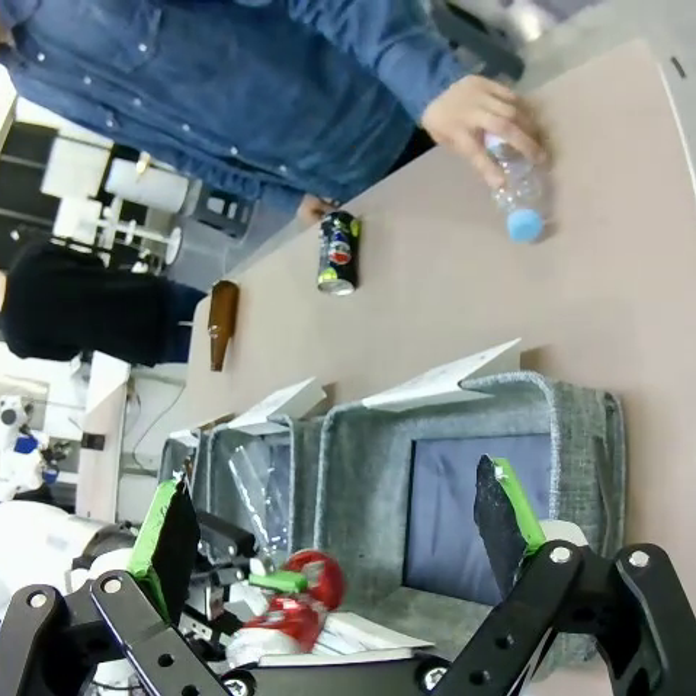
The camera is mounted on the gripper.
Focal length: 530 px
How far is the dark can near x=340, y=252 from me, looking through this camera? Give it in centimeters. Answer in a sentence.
The dark can near x=340, y=252 is at a depth of 72 cm.
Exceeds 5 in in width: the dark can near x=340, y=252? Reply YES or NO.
NO
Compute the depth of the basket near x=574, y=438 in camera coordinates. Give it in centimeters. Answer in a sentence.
The camera is separated from the basket near x=574, y=438 by 32 cm.
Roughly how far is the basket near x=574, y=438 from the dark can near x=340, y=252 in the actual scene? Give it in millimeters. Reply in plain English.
Straight-line distance, the basket near x=574, y=438 to the dark can near x=340, y=252: 469 mm.
